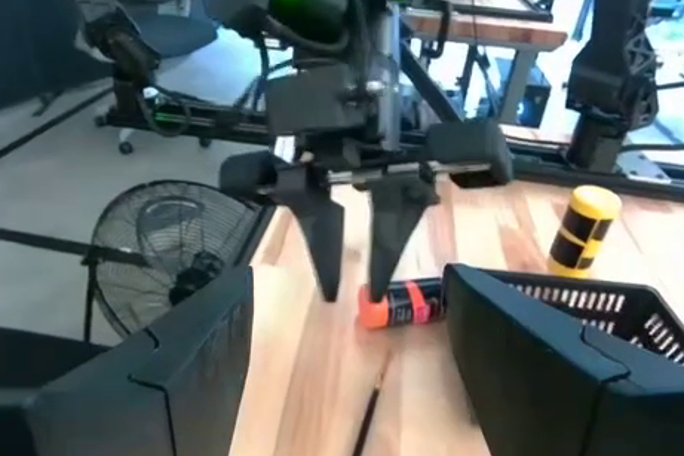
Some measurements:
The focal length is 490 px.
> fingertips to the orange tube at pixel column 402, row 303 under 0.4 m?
yep
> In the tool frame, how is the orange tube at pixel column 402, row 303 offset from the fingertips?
0.055 m right, 0.136 m down, 0.218 m forward
